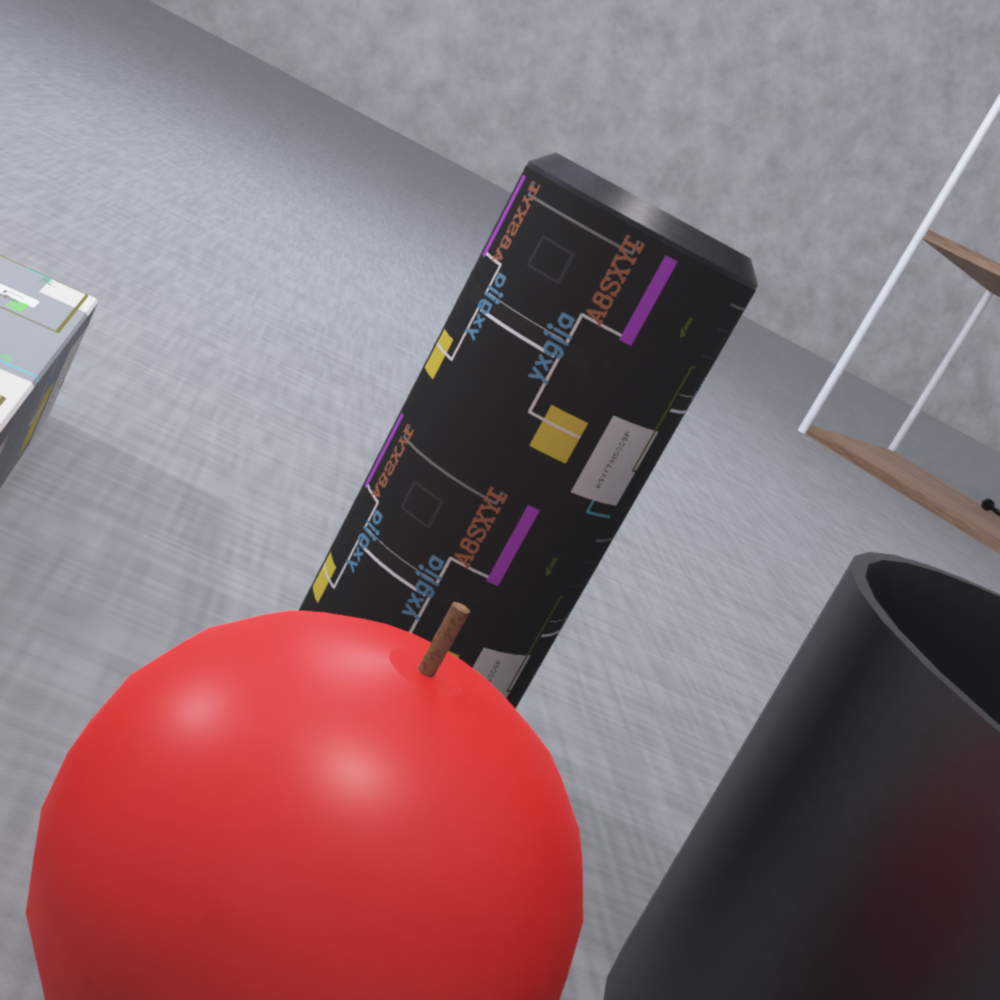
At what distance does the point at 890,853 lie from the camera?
0.185m

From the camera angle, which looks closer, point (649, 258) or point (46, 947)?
point (46, 947)

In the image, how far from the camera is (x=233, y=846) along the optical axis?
14.4cm

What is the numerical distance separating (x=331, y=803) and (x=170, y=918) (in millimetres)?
21

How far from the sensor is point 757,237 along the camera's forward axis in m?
3.217

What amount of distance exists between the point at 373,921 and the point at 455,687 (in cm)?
3.5

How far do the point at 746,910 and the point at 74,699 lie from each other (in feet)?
0.436

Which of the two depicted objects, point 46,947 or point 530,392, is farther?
point 530,392

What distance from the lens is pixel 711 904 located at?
0.713ft

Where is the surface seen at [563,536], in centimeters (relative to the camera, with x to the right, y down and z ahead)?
(1.3, 0.7, 25.8)

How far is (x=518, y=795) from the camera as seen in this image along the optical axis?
16.1 cm

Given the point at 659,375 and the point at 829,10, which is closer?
the point at 659,375

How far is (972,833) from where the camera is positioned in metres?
0.175

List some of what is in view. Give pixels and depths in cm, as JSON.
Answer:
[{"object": "can", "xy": [535, 420], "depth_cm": 24.8}]

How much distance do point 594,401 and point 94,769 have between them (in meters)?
0.124

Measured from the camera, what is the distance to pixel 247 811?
0.475 ft

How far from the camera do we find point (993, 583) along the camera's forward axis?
1053 mm

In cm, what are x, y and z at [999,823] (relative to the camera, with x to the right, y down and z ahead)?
(6.7, 4.3, 17.2)
